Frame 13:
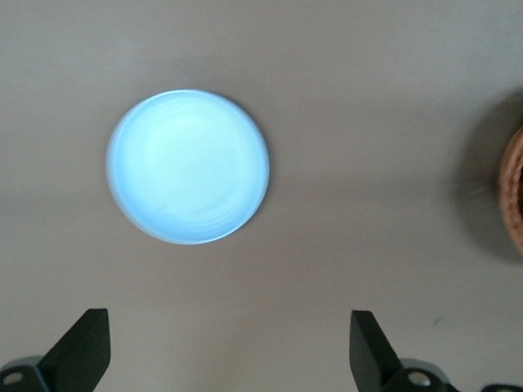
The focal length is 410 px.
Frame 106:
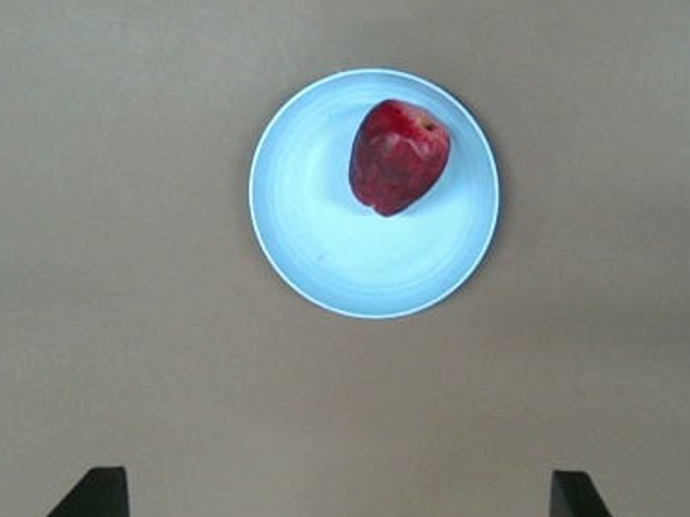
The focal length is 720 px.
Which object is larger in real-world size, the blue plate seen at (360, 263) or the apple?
The blue plate

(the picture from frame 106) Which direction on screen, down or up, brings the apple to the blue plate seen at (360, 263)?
Down

